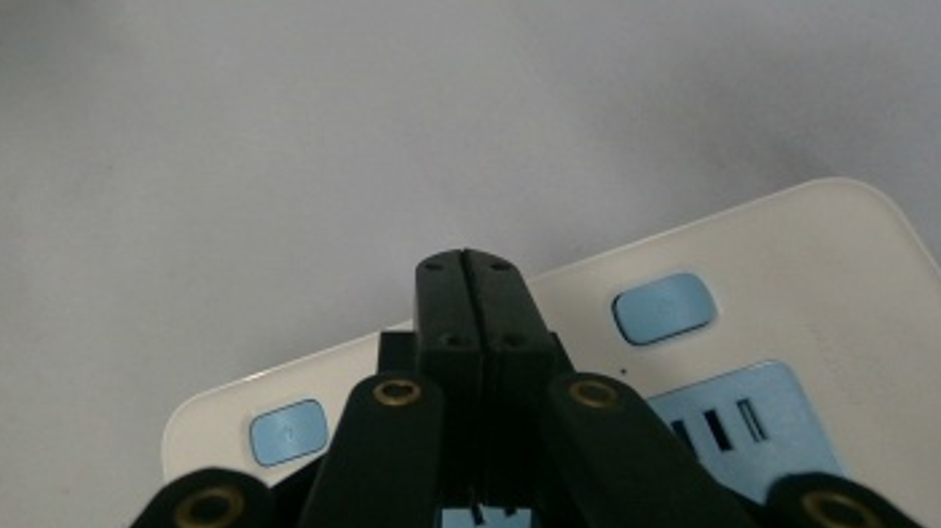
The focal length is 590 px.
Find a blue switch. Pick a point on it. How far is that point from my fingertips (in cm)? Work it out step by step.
Where the fingertips would meet: at (447, 288), depth ≈ 11.2 cm
Blue switch: at (660, 309), depth ≈ 11.7 cm
Forward = object depth - fingertip depth = 11.7 - 11.2 = 0.5 cm
Right of the fingertips ≈ 4.4 cm
Down from the fingertips ≈ 0.5 cm
Distance = √(forward² + right² + down²) = √(0.5² + 4.4² + 0.5²) = 4.5 cm
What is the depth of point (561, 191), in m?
0.161
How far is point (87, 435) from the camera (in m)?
0.176
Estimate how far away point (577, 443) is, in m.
0.061
